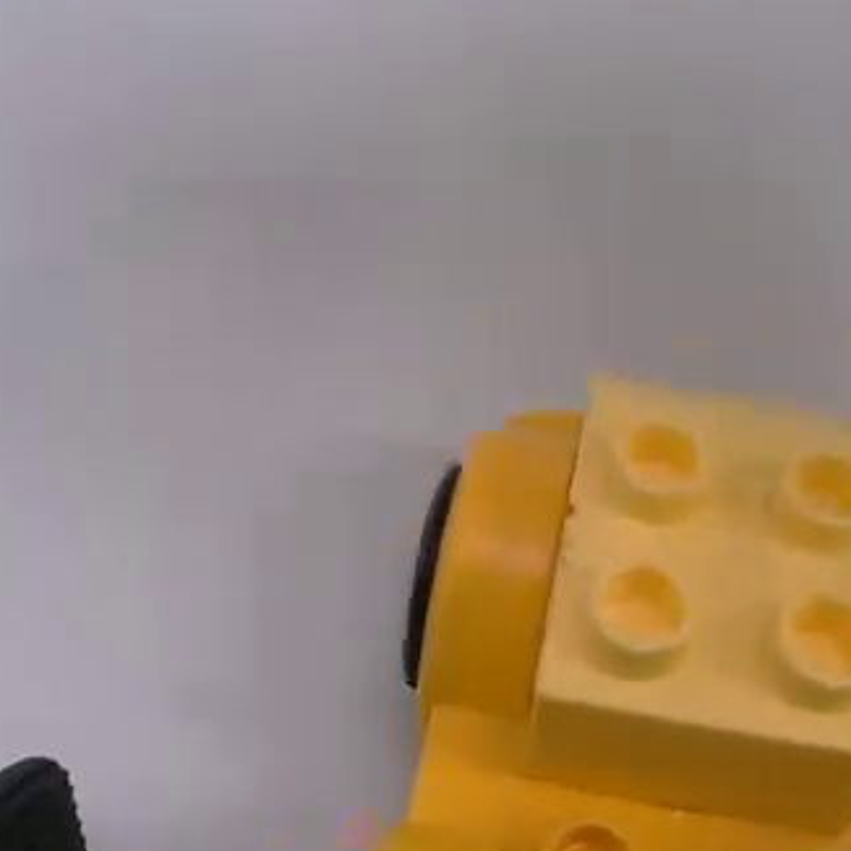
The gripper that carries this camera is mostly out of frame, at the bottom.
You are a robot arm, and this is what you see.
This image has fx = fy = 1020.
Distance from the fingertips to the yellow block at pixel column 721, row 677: 0.02 m.
